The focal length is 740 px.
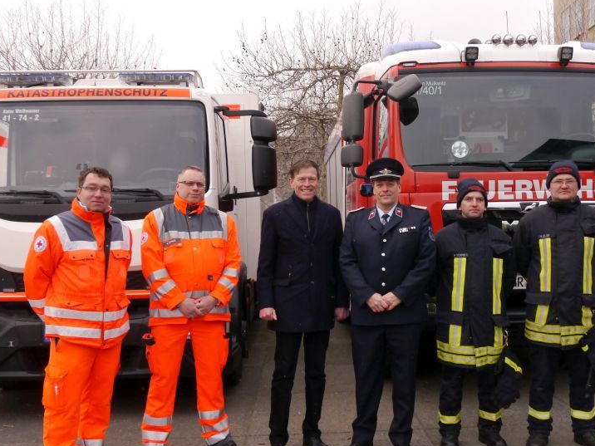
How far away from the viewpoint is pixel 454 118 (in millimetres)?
6010

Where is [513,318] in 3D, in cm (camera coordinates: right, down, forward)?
(170, 75, 566)

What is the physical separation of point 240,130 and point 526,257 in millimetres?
3425

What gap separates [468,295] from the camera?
465 cm

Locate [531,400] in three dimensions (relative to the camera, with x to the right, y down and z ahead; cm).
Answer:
(154, 117, 475)

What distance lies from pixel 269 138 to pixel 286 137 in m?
16.0

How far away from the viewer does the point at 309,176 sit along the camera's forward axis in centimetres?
469

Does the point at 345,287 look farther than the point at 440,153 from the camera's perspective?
No

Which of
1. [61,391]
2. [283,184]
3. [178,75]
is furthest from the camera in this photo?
[283,184]

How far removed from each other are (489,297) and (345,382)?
256 cm

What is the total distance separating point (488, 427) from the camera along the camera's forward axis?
188 inches

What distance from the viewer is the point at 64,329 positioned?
4.23 meters

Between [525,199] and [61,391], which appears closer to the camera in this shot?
[61,391]

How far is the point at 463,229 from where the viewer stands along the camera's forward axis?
4.72 meters

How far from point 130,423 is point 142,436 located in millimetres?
1037

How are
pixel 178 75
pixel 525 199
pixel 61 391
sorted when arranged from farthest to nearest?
pixel 178 75, pixel 525 199, pixel 61 391

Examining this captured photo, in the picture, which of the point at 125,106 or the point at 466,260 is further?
the point at 125,106

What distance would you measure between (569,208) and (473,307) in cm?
92

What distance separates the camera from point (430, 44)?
6.30 m

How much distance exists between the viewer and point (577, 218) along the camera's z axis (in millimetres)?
4686

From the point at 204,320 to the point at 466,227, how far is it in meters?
1.78

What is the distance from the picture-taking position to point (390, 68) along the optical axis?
6252 mm

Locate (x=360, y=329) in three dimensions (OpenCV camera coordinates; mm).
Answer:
(399, 676, 4647)
